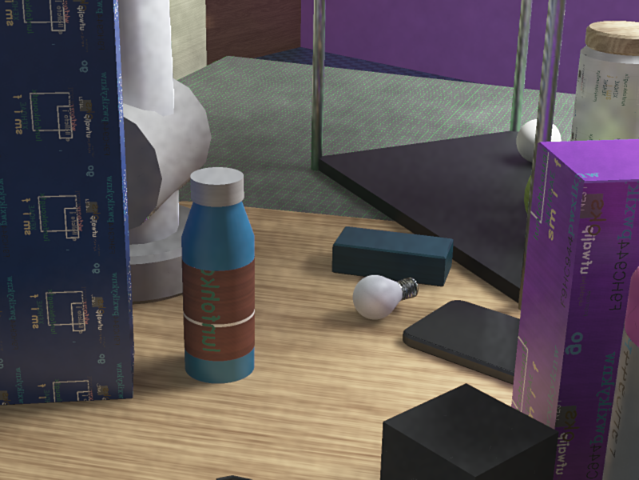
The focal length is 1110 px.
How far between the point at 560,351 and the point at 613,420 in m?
0.070

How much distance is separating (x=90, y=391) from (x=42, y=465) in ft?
0.215

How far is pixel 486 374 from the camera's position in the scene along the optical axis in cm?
66.4

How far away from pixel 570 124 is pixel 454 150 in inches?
7.73

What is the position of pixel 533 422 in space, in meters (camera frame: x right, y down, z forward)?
(0.099, 0.084, 0.510)

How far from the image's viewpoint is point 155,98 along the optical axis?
723 mm

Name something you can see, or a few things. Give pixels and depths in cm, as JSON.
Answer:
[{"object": "bulb", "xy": [382, 295], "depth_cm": 71.5}, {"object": "bottle", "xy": [218, 279], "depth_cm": 62.4}, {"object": "block", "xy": [392, 255], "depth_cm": 78.2}]

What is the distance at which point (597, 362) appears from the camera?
536mm

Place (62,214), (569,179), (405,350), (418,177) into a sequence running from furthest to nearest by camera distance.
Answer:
(418,177) > (405,350) > (62,214) > (569,179)

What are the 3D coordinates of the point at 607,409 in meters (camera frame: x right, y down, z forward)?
(0.143, 0.084, 0.547)

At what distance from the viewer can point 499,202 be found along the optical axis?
0.912 m

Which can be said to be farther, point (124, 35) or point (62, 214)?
point (124, 35)

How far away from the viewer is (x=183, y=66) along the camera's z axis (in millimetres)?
1398

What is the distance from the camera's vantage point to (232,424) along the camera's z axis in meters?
0.608

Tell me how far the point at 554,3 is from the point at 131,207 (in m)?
0.296

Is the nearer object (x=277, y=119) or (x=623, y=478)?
(x=623, y=478)

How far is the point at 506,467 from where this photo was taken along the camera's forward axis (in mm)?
482

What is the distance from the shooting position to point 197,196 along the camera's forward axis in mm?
615
